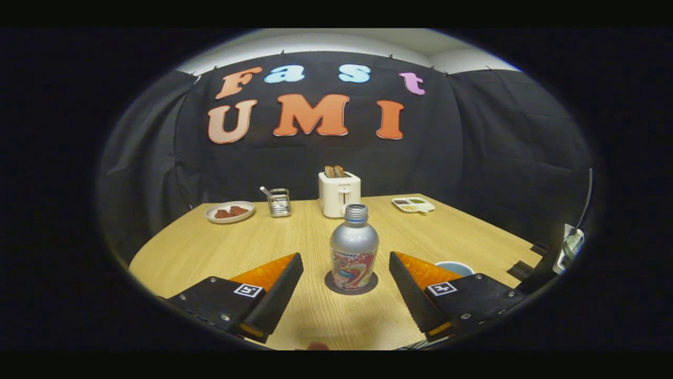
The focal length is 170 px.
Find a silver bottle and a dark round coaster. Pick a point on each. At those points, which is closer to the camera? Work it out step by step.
Silver bottle: at (354, 252), depth ≈ 20.0 cm
Dark round coaster: at (331, 285), depth ≈ 25.1 cm
Depths: 20.0 < 25.1
Closer: silver bottle
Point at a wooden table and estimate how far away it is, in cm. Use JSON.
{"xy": [210, 247], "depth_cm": 31.9}
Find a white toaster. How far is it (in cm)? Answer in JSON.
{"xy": [339, 193], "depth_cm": 52.4}
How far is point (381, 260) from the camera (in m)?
0.32
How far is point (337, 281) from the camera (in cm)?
23.6
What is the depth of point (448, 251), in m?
0.33
